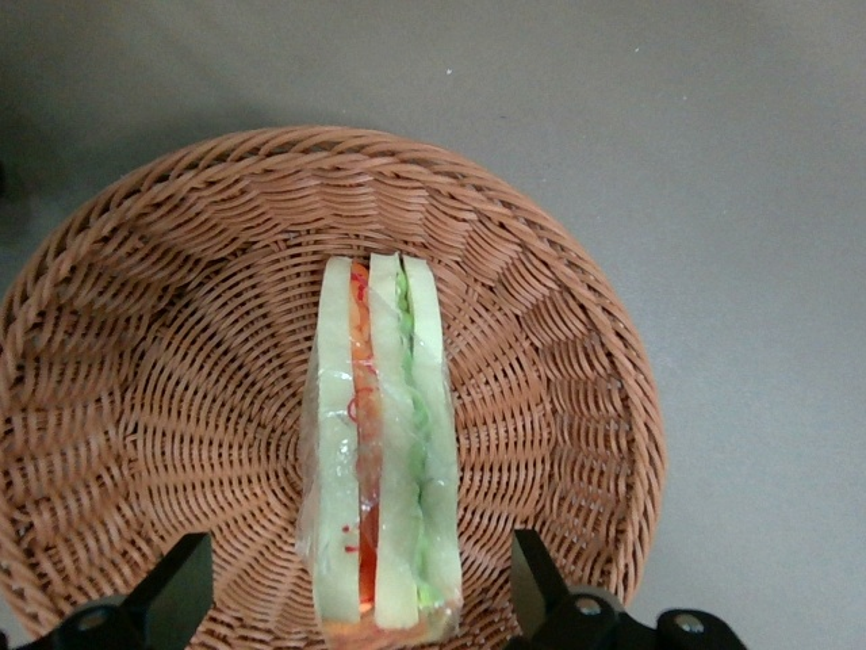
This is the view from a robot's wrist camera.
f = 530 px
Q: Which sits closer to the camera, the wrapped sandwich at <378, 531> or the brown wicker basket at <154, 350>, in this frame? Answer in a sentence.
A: Between the wrapped sandwich at <378, 531> and the brown wicker basket at <154, 350>, the one more in the foreground is the wrapped sandwich.
